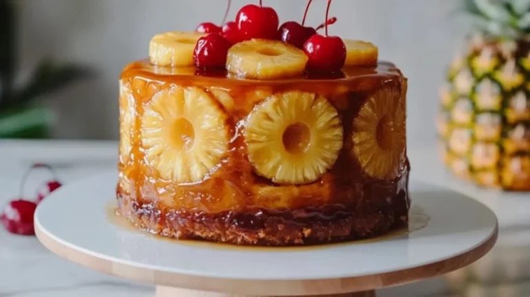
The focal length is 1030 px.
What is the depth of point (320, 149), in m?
0.640
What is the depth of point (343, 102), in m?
0.644
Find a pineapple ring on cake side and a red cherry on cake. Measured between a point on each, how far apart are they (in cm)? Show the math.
Pineapple ring on cake side: at (293, 137), depth ≈ 63.7 cm
Red cherry on cake: at (325, 53), depth ≈ 66.0 cm
Gap across the image ≈ 5.8 cm
Depth gap = 66.0 - 63.7 = 2.3 cm
Straight-line distance = √(gap across the image² + depth gap²) = √(5.8² + 2.3²) = 6.2 cm
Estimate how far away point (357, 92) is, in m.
0.649
